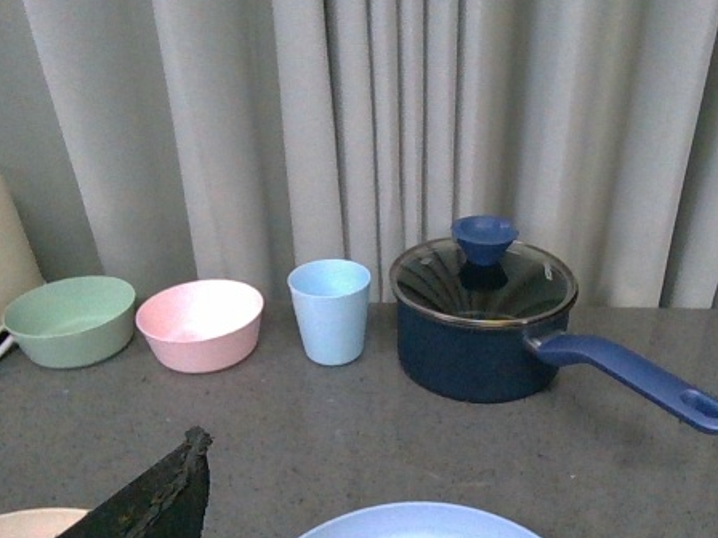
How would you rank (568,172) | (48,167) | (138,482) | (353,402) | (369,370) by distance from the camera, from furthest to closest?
(48,167), (568,172), (369,370), (353,402), (138,482)

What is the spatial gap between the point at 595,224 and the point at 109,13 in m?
0.531

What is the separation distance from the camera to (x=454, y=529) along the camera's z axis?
0.403 metres

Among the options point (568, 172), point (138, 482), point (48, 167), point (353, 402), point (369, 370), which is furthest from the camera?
point (48, 167)

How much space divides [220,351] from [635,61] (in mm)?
484

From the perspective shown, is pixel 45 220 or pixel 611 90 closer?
pixel 611 90

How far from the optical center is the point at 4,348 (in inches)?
24.77

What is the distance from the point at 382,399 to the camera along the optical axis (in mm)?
558

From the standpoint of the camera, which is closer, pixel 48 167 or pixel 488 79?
pixel 488 79

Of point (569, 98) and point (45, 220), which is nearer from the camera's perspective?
point (569, 98)

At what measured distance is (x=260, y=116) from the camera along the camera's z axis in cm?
64.9

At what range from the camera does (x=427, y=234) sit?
67.7cm

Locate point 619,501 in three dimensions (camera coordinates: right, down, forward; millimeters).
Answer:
(188, 169, 436)

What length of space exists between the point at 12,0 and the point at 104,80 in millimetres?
101

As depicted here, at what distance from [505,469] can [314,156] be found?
336mm

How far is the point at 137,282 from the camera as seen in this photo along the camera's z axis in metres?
0.729

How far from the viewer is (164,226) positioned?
0.724 meters

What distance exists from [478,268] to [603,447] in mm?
199

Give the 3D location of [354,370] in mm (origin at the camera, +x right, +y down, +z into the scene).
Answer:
(-3, 96, 598)

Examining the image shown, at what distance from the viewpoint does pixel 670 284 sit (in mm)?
707

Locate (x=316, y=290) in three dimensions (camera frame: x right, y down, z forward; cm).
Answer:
(-4.1, 2.2, 64.3)

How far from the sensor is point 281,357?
0.623 meters

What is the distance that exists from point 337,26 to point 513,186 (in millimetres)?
250
